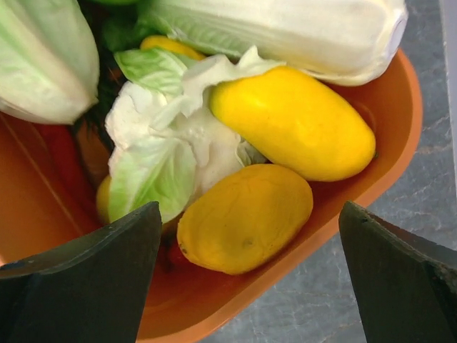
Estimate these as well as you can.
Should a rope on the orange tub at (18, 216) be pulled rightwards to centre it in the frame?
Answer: yes
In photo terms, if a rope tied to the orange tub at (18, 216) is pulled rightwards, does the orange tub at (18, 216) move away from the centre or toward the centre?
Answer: toward the centre
